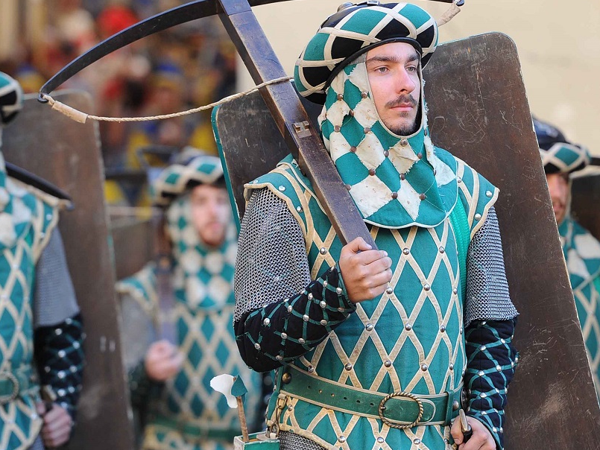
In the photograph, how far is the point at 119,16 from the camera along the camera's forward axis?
22048mm

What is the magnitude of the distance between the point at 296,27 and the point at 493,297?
17.8ft

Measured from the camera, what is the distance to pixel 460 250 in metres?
5.73

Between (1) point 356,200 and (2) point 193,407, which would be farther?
(2) point 193,407

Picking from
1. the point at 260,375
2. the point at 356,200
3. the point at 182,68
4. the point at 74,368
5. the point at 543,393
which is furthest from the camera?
the point at 182,68

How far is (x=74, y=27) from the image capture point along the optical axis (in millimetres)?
22233

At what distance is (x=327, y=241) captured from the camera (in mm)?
5454

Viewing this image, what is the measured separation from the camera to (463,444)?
546cm

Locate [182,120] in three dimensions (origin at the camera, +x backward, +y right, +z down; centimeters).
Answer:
(-1834, -96, -85)

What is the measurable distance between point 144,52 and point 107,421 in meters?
12.5

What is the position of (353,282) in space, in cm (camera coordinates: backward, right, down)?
(-492, 12, 13)

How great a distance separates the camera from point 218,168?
35.1 ft

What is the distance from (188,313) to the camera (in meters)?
10.5

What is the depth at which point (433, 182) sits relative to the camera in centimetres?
557

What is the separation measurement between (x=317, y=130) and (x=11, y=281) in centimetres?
215

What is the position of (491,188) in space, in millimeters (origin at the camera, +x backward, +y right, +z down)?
(-6030, 511, -98)

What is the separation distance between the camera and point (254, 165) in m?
6.25

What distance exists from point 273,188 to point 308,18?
554 cm

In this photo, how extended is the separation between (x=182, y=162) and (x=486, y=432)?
5.64 metres

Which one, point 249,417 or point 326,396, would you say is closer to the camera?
point 326,396

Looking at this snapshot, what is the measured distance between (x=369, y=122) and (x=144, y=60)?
14907 millimetres

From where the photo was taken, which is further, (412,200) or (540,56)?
(540,56)

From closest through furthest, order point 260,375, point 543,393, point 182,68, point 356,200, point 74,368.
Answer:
point 356,200, point 543,393, point 74,368, point 260,375, point 182,68
